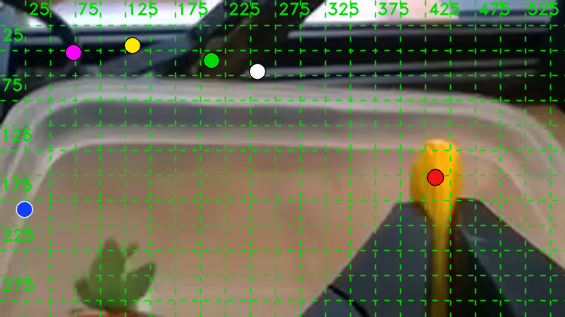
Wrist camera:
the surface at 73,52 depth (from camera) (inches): 12.6
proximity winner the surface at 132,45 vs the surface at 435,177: surface at 435,177
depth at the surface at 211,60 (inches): 12.1
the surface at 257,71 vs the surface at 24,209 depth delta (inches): 6.8
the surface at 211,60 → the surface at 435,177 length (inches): 8.6
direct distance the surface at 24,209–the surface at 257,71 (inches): 7.5
